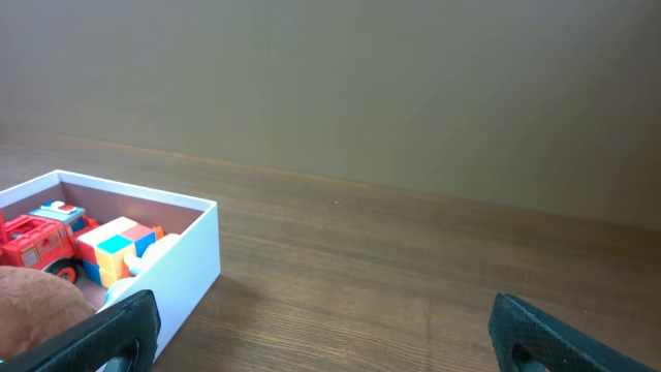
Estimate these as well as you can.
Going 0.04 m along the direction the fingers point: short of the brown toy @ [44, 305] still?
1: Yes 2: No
1
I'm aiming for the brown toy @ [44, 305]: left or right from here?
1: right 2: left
2
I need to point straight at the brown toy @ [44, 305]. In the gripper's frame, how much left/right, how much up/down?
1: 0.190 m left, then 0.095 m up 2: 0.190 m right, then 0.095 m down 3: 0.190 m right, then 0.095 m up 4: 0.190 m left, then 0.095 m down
4
